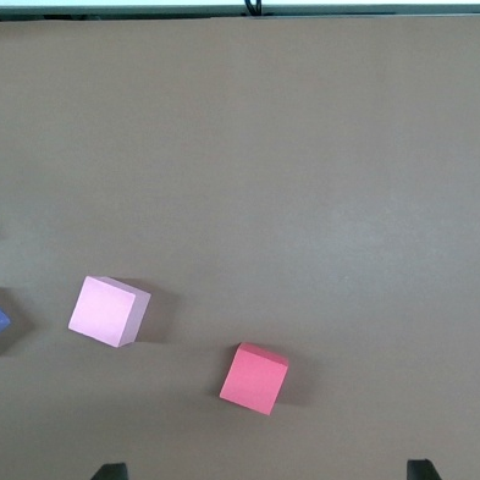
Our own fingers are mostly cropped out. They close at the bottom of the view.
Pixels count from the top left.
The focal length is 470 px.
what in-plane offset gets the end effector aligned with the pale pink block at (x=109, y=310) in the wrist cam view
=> Roughly 196 millimetres left and 1 millimetre up.
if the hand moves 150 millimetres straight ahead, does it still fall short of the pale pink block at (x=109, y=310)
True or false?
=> True.
